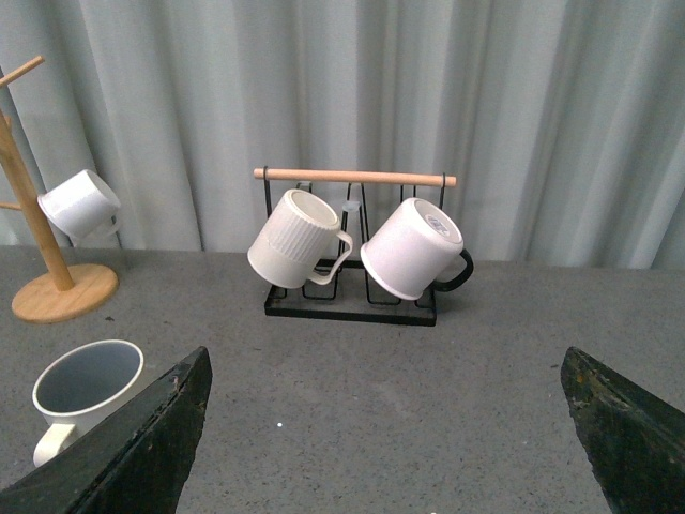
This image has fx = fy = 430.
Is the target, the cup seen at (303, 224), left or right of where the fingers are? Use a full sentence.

In the photo, the cup seen at (303, 224) is found to the left of the gripper.

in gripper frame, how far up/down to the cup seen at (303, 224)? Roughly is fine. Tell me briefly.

It's 13 cm down in the gripper's frame.

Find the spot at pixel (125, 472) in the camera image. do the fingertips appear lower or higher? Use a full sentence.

The fingertips are higher in the camera image.

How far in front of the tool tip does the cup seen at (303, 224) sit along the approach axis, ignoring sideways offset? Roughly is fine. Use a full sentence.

Moving straight along its axis, the tool tip reaches the level of the cup seen at (303, 224) after 36 cm.

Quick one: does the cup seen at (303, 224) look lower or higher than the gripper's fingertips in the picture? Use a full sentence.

In the picture, the cup seen at (303, 224) appears higher than the gripper's fingertips.

